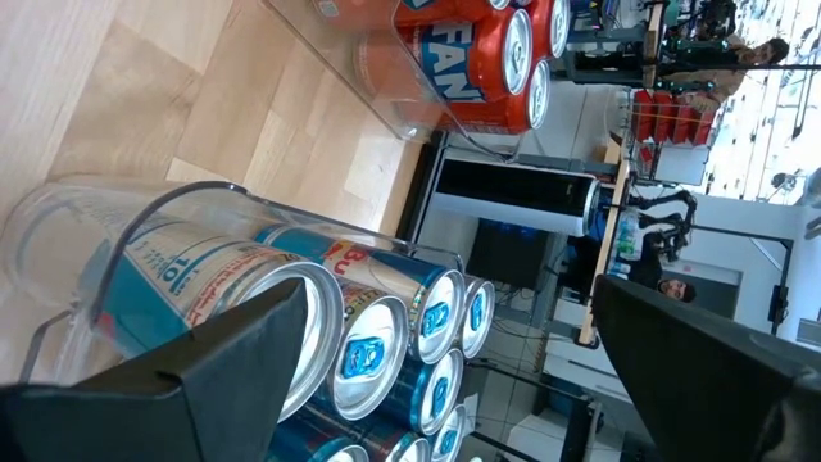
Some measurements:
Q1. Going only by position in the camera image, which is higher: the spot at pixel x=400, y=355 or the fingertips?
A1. The fingertips

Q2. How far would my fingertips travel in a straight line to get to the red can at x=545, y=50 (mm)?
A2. 298 mm

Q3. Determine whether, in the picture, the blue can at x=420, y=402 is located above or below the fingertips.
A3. Below

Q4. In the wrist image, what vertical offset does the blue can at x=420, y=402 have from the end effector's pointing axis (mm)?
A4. Down: 114 mm

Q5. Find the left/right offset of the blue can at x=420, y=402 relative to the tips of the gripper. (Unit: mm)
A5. Left: 4 mm

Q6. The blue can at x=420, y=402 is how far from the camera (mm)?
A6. 229 mm

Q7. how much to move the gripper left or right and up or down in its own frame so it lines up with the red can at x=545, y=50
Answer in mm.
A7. Right: 101 mm / up: 73 mm

